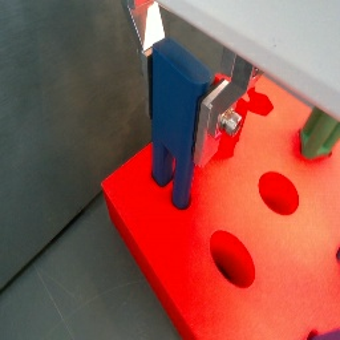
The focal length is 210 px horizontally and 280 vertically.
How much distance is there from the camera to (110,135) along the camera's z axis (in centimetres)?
23.9

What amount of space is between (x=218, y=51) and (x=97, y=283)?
313mm

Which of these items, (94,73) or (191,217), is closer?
(191,217)

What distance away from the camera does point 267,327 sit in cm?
13.5

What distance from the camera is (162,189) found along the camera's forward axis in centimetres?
18.4

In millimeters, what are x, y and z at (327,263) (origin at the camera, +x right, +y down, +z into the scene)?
(123, 53, 156)

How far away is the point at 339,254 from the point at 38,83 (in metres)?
0.280

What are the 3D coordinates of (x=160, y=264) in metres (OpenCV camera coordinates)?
(-0.004, 0.052, 0.153)

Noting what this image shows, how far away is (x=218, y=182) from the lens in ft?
0.621

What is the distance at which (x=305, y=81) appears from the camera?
6.5cm

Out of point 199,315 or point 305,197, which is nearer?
point 199,315

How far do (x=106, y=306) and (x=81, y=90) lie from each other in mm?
162

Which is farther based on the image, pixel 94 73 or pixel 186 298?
pixel 94 73

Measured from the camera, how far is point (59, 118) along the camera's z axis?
20.6cm

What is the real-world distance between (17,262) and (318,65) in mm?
239

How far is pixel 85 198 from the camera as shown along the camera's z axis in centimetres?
22.5

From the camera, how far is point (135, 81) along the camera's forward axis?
0.837 ft
